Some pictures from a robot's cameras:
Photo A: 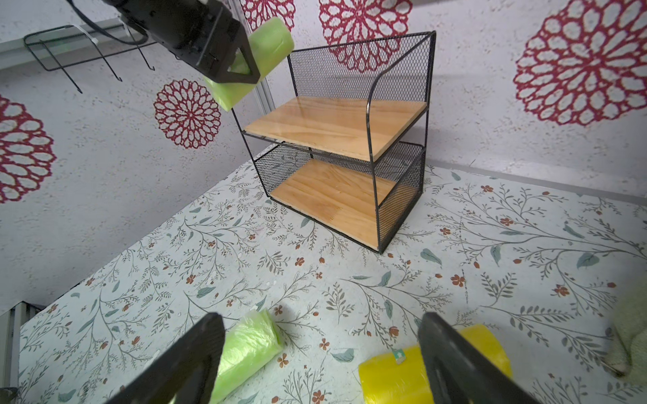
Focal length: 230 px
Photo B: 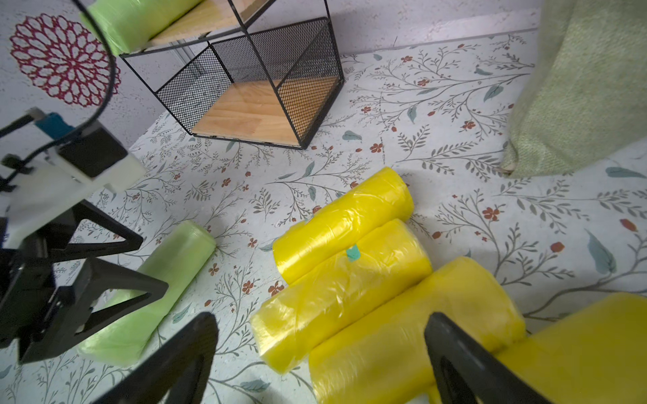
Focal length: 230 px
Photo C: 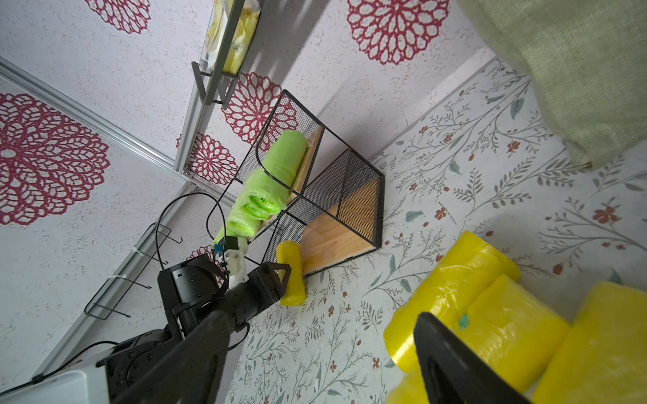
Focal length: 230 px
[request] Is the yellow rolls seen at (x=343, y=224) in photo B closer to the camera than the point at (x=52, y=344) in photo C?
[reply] Yes
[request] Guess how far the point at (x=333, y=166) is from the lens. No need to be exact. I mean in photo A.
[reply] 56 cm
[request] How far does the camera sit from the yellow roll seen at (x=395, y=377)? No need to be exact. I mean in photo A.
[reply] 21 cm
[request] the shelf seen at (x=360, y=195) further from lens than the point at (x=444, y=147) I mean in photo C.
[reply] Yes
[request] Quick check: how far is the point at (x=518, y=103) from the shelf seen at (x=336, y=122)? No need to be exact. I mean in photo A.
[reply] 33 cm
